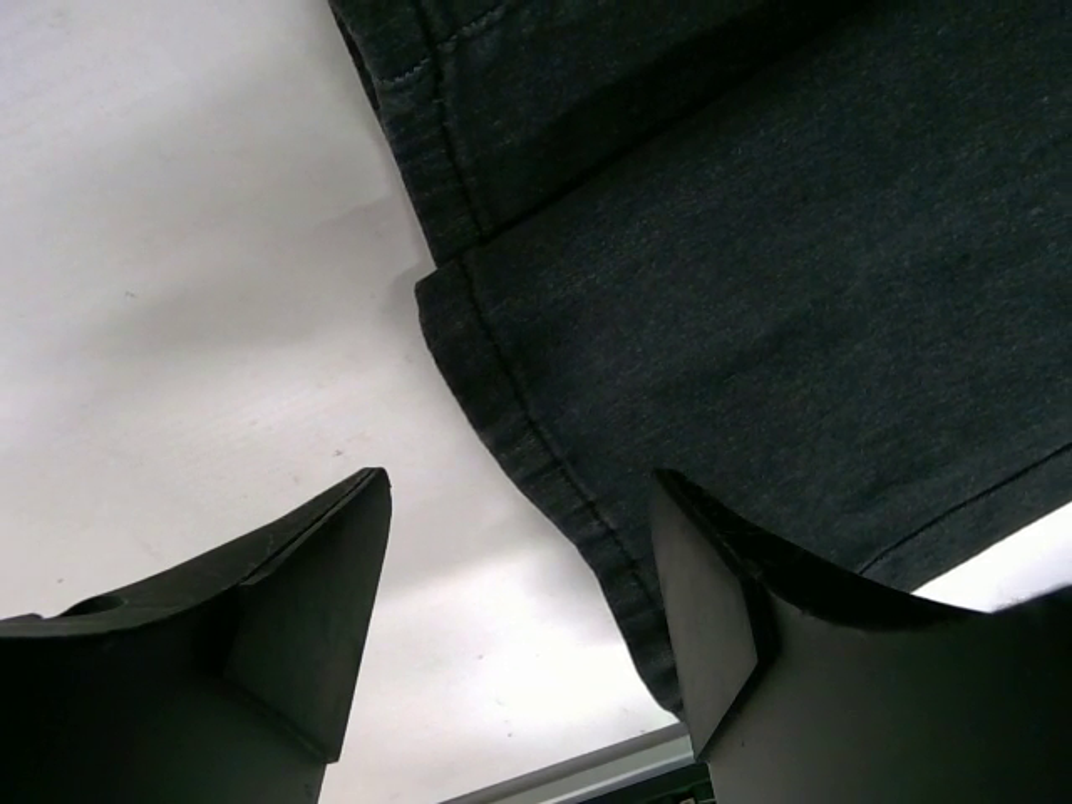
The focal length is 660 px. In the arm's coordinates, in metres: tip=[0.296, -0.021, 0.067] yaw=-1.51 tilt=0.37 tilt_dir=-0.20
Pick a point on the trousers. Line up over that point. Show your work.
Trousers: at (754, 302)
Spot straight below the gripper: (505, 401)
Error right in the image ≈ 0.070 m
Error up in the image ≈ 0.024 m
Image right, in the arm's axes = (cos(yaw), sin(yaw)) = (cos(-1.51), sin(-1.51)) = (0.061, -0.998)
Image up, in the arm's axes = (-sin(yaw), cos(yaw)) = (0.998, 0.061)
Move = error right × image right + error up × image up = 0.070 × (0.061, -0.998) + 0.024 × (0.998, 0.061) = (0.028, -0.068) m
Target = tip + move = (0.296, -0.021) + (0.028, -0.068) = (0.324, -0.089) m
Distance to move = √(0.028² + (-0.068)²) = 0.074 m
Lined up already (within 0.02 m)? 0.074 ≥ 0.02, so no
